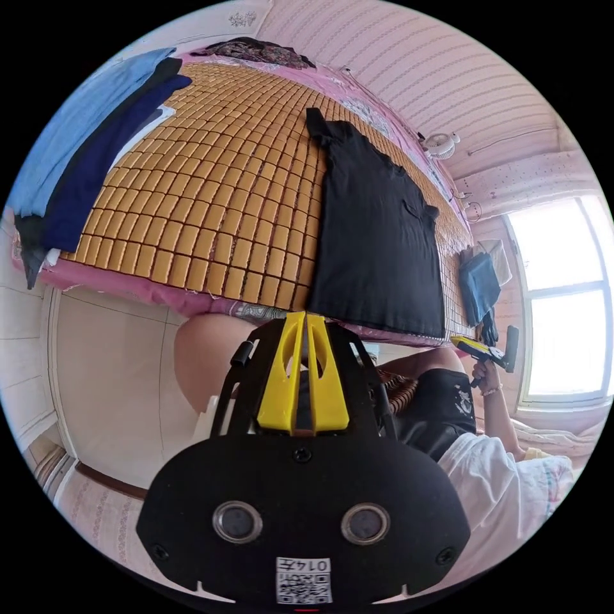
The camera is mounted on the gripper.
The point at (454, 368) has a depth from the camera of 18.1 in.
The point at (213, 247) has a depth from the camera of 8.1 in.
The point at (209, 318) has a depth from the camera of 8.7 in.
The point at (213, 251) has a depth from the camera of 8.1 in.
